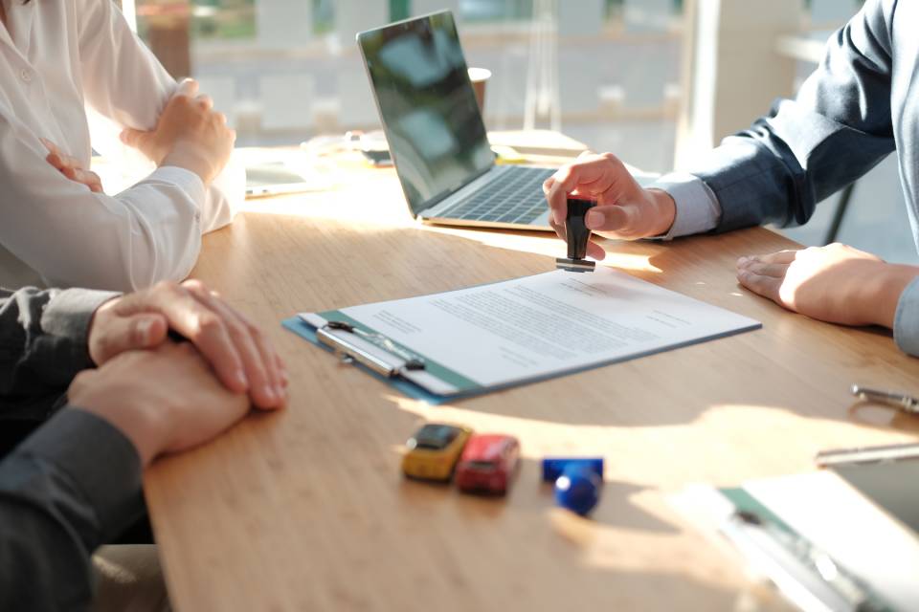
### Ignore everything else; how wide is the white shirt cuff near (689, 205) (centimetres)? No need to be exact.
7 centimetres

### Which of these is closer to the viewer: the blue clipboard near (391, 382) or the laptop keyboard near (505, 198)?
the blue clipboard

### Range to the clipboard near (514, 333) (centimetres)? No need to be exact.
129 centimetres

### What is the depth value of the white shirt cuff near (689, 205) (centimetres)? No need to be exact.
156 centimetres

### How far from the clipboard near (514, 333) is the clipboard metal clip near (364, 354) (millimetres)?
129 millimetres

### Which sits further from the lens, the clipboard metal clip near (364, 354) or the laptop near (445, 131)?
the laptop

